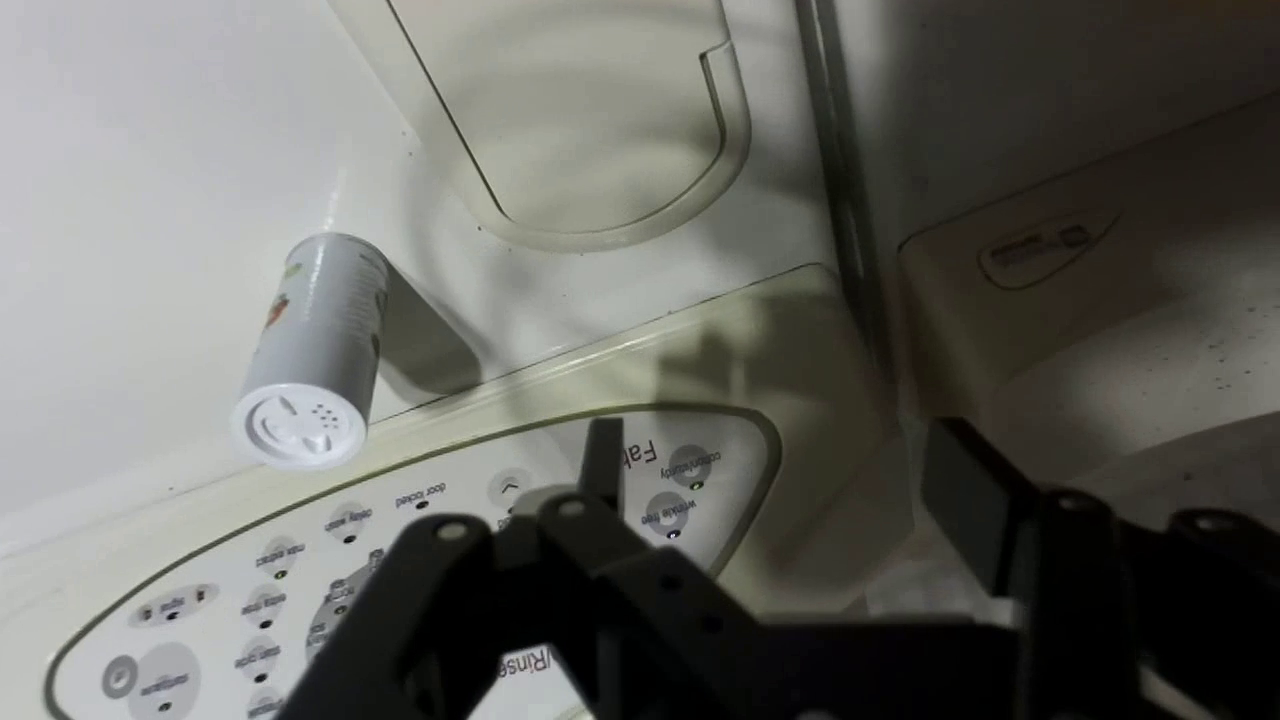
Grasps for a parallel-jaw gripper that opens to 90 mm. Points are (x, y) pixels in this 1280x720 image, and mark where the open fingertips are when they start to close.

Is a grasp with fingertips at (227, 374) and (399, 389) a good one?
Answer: Yes

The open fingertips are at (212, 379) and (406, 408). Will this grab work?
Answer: Yes

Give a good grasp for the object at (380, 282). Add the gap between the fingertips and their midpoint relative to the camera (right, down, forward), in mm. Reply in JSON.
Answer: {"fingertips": [[220, 344], [407, 387]], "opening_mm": 62, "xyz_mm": [-115, 1, 257]}

